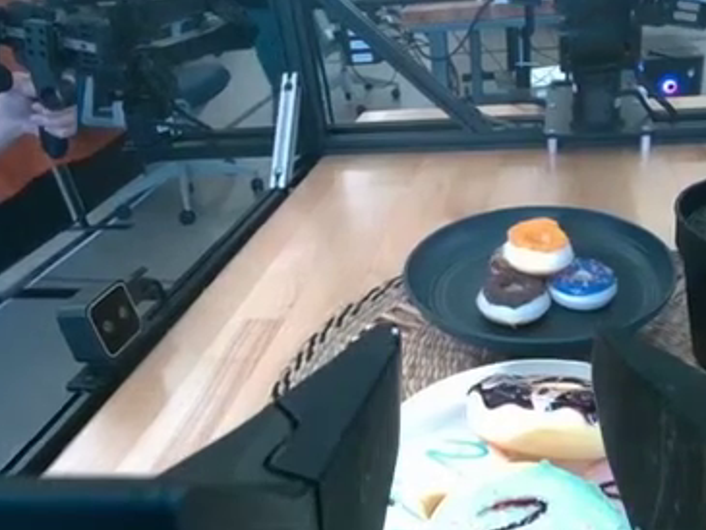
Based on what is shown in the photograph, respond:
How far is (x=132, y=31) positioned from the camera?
0.827m

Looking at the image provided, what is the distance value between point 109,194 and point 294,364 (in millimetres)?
2884

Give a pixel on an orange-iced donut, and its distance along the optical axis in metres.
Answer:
(536, 238), 0.437 metres

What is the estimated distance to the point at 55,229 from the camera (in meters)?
2.803

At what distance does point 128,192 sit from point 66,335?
9.622 feet

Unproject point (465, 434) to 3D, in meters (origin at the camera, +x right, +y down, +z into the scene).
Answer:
(0.056, 0.083, 0.307)

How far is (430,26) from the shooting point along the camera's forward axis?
6.672 ft

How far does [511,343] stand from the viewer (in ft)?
1.233

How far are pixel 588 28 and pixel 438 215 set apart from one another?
0.274 meters

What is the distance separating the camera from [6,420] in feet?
6.188

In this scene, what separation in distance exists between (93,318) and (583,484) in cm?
35.3

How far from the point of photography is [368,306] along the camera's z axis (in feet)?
1.602

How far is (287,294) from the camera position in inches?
21.06

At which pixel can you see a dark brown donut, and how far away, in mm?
(513, 294), 421 mm

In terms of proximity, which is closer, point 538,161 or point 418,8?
point 538,161

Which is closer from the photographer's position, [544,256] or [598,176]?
[544,256]

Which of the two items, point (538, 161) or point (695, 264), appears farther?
point (538, 161)

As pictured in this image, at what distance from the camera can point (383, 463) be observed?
0.097 m

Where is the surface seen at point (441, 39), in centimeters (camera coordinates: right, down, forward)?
(29.5, -73.9, 204.5)
